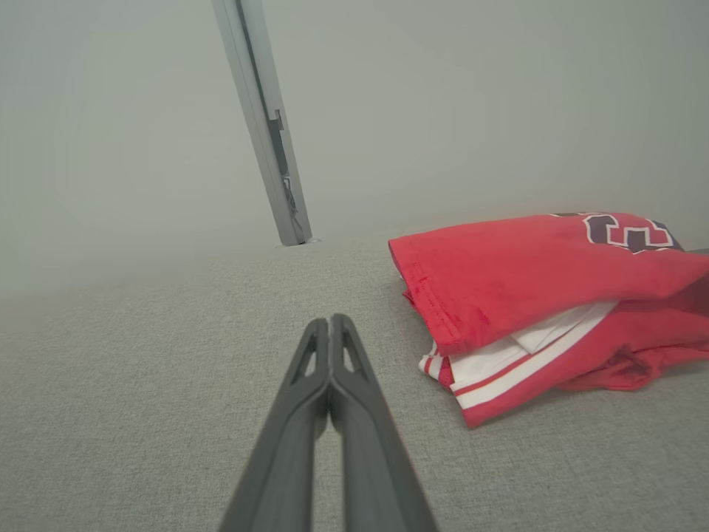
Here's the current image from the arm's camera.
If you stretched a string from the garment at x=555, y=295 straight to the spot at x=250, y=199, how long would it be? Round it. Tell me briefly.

The garment at x=555, y=295 and the spot at x=250, y=199 sit about 64 cm from each other.

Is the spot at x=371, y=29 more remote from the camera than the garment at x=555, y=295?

Yes

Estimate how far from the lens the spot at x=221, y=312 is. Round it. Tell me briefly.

From where the picture was taken, the spot at x=221, y=312 is about 35 cm away.

